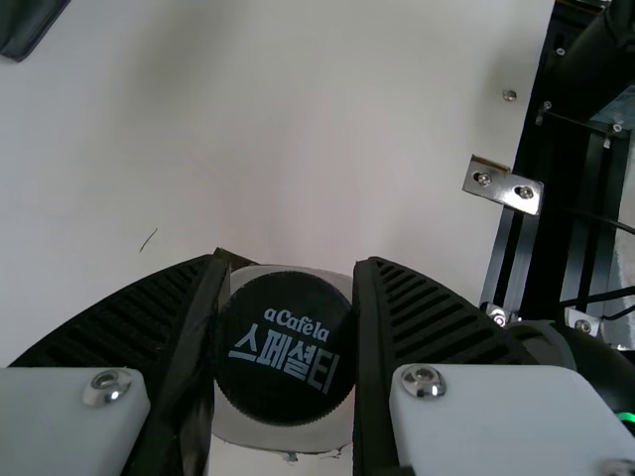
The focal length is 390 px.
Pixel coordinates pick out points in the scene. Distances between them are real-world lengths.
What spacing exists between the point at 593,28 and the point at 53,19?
50.7 centimetres

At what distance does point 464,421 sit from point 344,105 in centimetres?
34.2

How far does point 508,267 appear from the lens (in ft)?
1.098

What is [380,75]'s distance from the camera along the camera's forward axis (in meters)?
0.379

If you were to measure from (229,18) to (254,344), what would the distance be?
390 millimetres

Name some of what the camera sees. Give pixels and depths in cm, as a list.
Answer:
- black-capped coffee bottle (285, 349): 9.9 cm

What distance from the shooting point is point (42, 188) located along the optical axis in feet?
1.092

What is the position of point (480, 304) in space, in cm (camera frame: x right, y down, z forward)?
(13.6, 6.1, 32.2)

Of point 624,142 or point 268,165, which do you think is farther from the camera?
point 624,142

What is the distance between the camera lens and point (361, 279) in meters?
0.112

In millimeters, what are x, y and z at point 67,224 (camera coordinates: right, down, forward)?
(-211, -6, 325)

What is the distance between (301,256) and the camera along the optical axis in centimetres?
32.5

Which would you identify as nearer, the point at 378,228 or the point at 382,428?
the point at 382,428

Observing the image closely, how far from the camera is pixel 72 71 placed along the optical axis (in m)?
0.367

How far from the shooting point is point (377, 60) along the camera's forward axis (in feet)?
1.262

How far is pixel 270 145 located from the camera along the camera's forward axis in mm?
353

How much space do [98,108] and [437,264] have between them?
33.8cm

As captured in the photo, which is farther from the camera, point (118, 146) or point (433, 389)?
point (118, 146)
